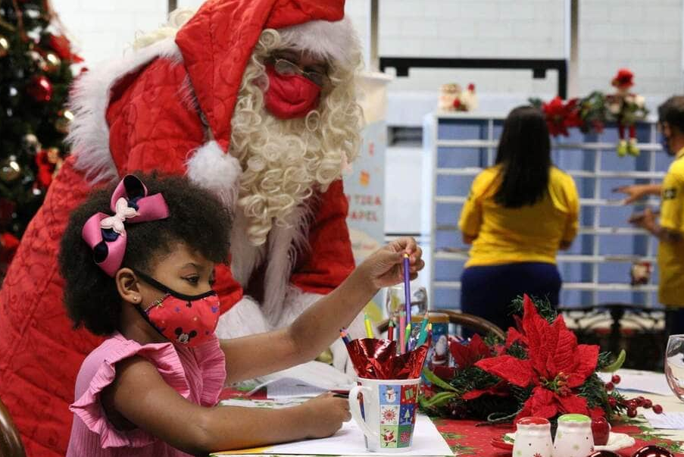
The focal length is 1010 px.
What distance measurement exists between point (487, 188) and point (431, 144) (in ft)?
6.63

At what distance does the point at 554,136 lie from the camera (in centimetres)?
611

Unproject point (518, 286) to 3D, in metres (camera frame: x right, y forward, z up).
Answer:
(0.73, 4.22, -0.24)

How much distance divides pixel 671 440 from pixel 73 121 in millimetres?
1474

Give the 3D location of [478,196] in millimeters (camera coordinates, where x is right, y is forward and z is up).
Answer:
(575, 4263, 134)

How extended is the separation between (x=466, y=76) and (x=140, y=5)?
2157 mm

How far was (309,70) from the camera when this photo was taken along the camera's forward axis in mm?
2256

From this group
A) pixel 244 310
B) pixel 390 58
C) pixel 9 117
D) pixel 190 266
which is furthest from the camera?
pixel 390 58

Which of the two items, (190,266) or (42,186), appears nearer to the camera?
(190,266)

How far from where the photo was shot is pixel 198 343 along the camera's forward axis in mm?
1496

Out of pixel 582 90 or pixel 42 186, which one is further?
pixel 582 90

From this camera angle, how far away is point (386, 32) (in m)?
6.45

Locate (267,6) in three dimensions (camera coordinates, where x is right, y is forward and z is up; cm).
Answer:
(-16, 216, 48)

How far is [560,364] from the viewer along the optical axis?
1.47 meters

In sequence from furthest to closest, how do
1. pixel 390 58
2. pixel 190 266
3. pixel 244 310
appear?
1. pixel 390 58
2. pixel 244 310
3. pixel 190 266

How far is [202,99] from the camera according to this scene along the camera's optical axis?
215 centimetres

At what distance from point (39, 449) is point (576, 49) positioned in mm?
5211

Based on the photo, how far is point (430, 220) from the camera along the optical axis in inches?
244

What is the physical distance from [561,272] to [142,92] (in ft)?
14.5

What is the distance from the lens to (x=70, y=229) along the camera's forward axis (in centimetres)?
156

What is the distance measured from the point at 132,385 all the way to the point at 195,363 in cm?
21

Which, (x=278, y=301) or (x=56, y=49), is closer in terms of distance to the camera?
(x=278, y=301)

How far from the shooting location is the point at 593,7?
21.5ft
